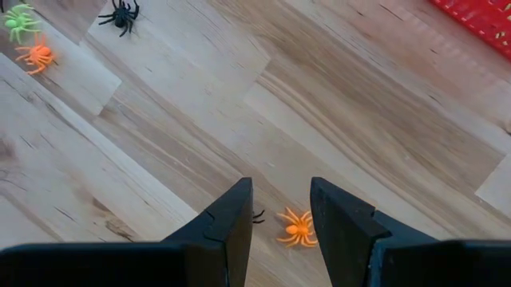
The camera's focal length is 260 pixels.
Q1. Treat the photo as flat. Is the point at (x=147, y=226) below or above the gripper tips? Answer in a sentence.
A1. The point at (x=147, y=226) appears below the gripper tips in the photo.

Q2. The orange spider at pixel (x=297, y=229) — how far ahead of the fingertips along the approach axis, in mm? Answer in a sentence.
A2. In the gripper's forward direction, the gap from the tips to the orange spider at pixel (x=297, y=229) measures 59 millimetres.

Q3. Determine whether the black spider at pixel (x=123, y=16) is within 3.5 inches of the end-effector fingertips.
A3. No

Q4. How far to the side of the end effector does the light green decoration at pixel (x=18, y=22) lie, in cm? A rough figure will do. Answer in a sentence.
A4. In the left-right direction, the light green decoration at pixel (x=18, y=22) is displaced from the claw by 21 centimetres left.

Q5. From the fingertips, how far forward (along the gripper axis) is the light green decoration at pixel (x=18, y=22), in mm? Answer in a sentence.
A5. The approach-axis offset between the TCP and the light green decoration at pixel (x=18, y=22) is 141 millimetres.

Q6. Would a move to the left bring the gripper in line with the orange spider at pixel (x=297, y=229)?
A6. No

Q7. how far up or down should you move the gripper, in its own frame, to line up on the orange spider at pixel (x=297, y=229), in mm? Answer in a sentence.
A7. The TCP, moving up or down in the end effector's frame to center on the orange spider at pixel (x=297, y=229), needs to go 68 millimetres down.

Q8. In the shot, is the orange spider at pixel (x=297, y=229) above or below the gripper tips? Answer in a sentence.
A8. In the shot, the orange spider at pixel (x=297, y=229) is below the gripper tips.

